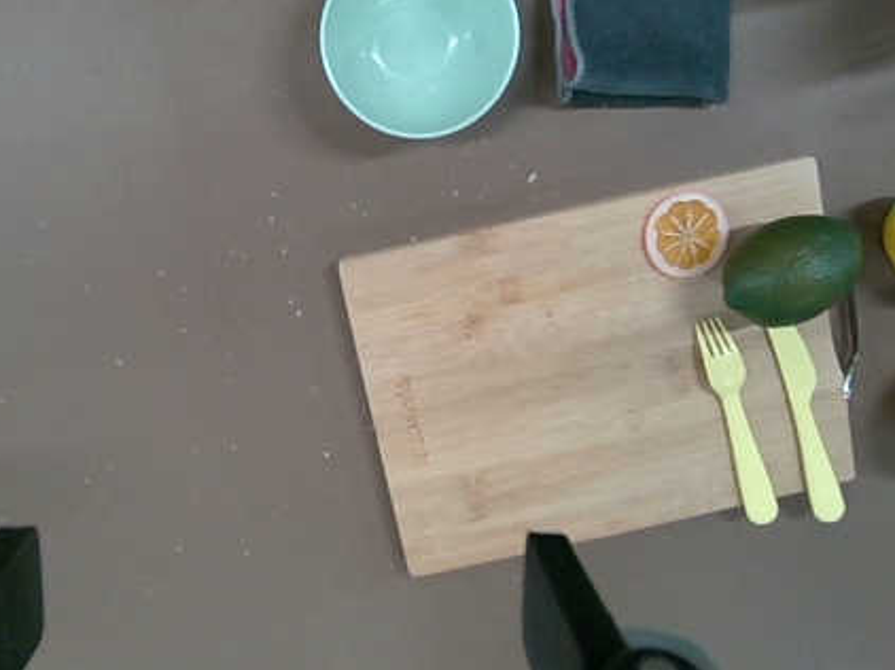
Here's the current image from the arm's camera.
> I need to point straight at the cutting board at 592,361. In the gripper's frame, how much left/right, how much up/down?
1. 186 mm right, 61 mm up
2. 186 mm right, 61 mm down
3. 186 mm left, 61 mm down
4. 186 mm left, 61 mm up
2. 186 mm right, 61 mm down
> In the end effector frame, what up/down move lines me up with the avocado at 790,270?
11 mm up
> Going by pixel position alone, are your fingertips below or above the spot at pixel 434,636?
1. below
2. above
2. above
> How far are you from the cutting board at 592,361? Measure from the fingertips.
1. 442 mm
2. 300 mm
1. 442 mm
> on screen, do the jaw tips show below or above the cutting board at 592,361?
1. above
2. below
2. below
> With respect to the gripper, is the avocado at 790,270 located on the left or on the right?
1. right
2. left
1. right
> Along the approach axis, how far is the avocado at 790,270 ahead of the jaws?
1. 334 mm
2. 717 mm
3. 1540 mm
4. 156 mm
1. 334 mm
